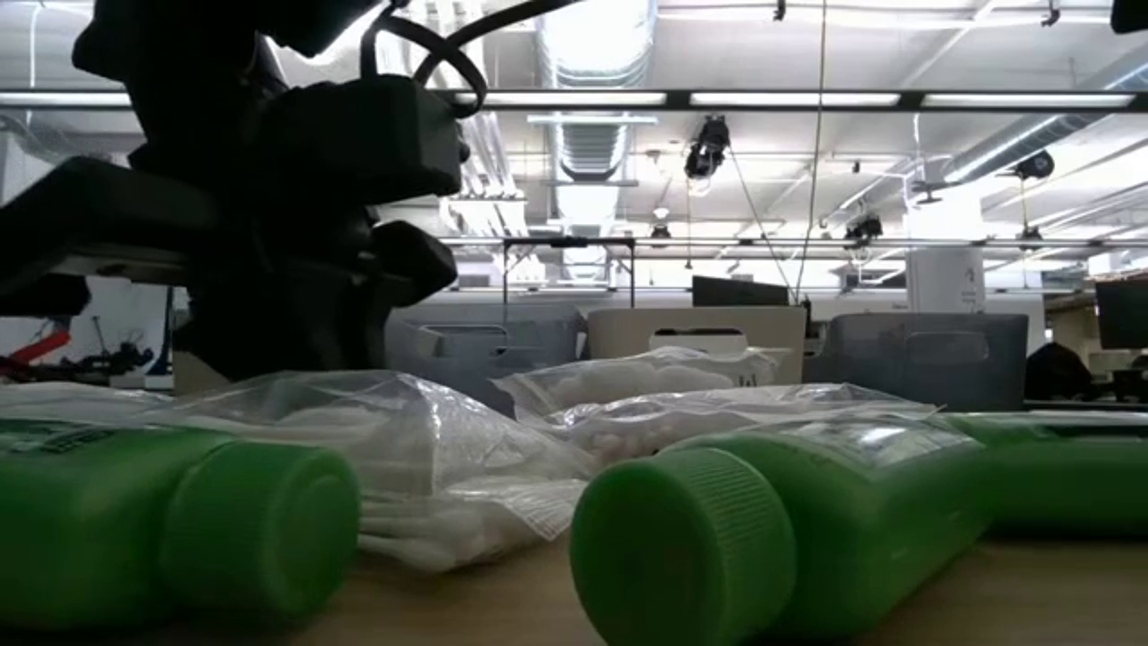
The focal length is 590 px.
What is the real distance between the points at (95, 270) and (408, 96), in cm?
10.4
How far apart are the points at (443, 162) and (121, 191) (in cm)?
10.1
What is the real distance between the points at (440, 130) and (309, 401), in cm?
10.9
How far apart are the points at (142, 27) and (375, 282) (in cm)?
12.2
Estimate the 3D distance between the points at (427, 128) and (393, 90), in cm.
1.7
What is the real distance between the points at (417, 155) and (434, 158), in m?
0.012
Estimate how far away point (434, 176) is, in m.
0.220
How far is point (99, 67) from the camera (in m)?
0.247
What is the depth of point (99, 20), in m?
0.223
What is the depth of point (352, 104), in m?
0.196
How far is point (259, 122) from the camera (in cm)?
20.2
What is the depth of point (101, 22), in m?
0.222
